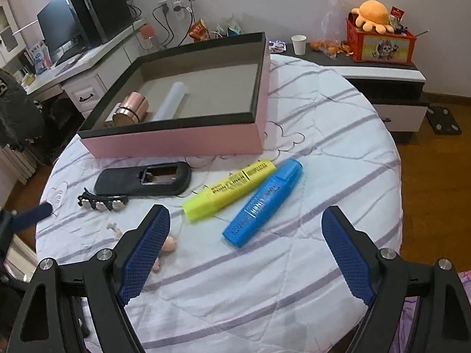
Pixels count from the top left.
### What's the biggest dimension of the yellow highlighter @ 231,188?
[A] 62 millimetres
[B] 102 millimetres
B

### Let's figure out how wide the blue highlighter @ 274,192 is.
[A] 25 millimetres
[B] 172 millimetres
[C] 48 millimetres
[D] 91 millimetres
A

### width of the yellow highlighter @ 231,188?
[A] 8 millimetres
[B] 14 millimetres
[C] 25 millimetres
C

